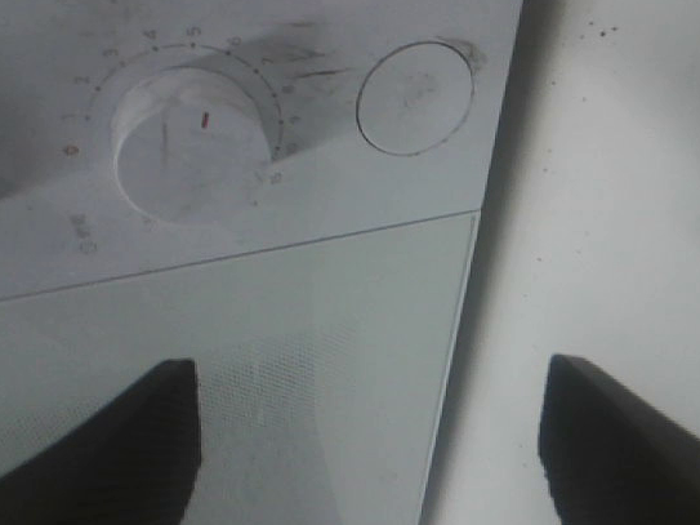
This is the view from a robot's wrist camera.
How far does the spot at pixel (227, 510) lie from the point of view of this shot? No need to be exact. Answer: 12 in
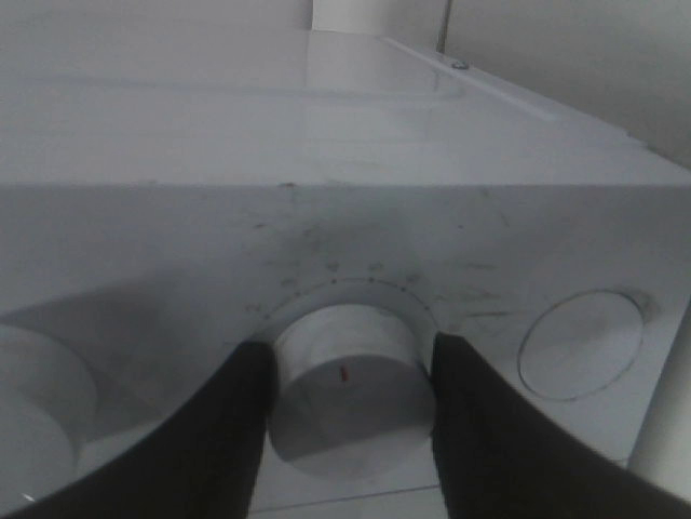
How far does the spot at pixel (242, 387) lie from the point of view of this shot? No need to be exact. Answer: 4 in
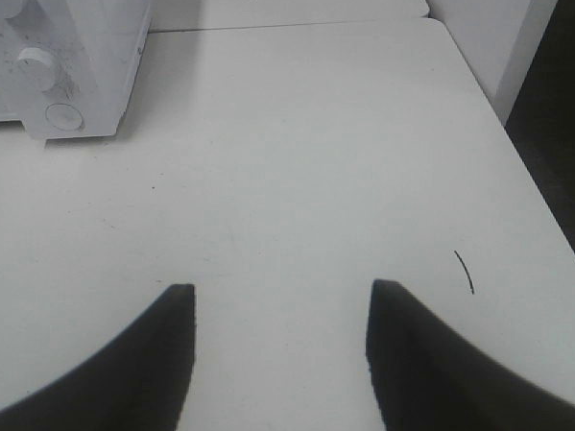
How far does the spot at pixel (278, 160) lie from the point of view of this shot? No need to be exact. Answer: 20 in
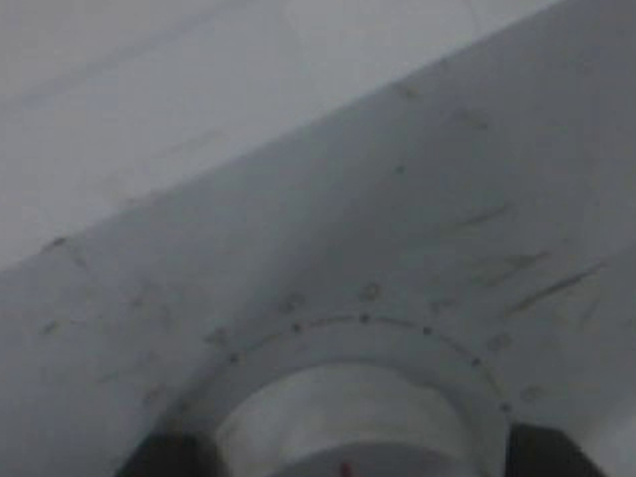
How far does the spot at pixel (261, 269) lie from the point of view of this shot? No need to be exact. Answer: 5 in
